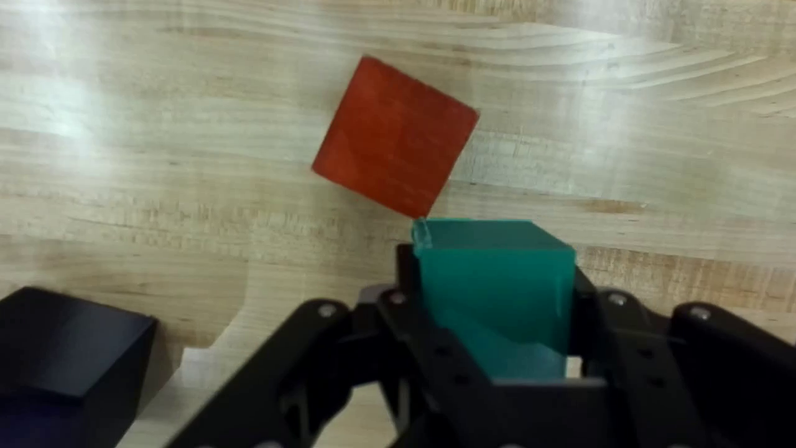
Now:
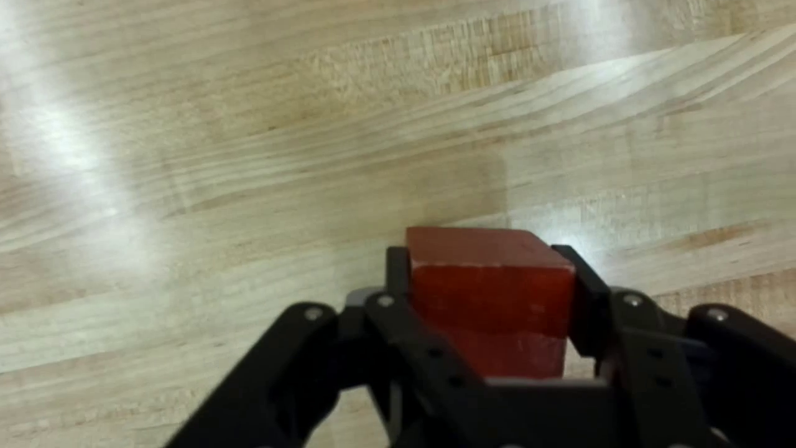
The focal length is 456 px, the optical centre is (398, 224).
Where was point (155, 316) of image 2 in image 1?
[124, 117]
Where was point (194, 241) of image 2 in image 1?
[181, 60]
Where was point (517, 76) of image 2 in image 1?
[497, 14]
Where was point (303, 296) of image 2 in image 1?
[261, 142]
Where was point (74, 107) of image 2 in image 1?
out of view
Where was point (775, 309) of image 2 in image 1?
[641, 285]
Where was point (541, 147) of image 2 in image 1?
[498, 82]
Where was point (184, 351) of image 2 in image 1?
[140, 158]
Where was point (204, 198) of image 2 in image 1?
[203, 24]
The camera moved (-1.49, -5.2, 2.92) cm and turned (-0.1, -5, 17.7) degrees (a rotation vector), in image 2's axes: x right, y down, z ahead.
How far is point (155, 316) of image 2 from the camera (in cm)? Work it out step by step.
Same point in image 1: (124, 117)
Lens distortion: small
Corrected for the turn = (124, 117) rotated by (0.1, 5, -17.7) degrees = (157, 200)
Shift in y = 200 - 316 = -116 px
Pixels from centre = 200 - 224 = -24 px
Depth = (focal length * move down - pixels from centre * move ahead) / shift = (456 * (-5.2) - (-24) * 2.92) / (-116) = (-2371.2 - (-70.08)) / (-116) = -2301.12 / (-116) = 19.8 cm
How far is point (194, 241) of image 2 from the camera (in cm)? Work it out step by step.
Same point in image 1: (181, 60)
Lens distortion: small
Corrected for the turn = (181, 60) rotated by (0.1, 5, -17.7) degrees = (190, 131)
Shift in y = 131 - 241 = -110 px
Pixels from centre = 131 - 224 = -93 px
Depth = (focal length * move down - pixels from centre * move ahead) / shift = (456 * (-5.2) - (-93) * 2.92) / (-110) = (-2371.2 - (-271.56)) / (-110) = -2099.64 / (-110) = 19.1 cm
